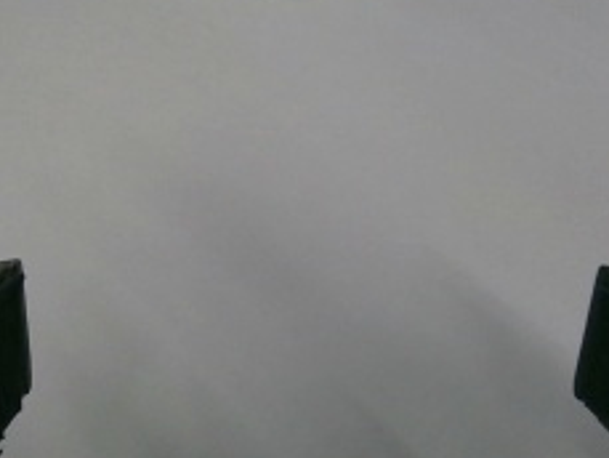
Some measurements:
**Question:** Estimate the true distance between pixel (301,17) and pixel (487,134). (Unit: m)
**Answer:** about 0.083 m

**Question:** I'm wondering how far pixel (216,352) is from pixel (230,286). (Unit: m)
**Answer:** about 0.019 m

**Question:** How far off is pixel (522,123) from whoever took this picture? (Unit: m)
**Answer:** about 0.191 m

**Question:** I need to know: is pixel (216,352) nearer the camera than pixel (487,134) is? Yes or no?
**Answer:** yes

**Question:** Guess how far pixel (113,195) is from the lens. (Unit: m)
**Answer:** about 0.164 m

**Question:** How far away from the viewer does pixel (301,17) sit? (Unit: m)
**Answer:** about 0.220 m

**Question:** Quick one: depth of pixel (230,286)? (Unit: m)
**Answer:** about 0.149 m

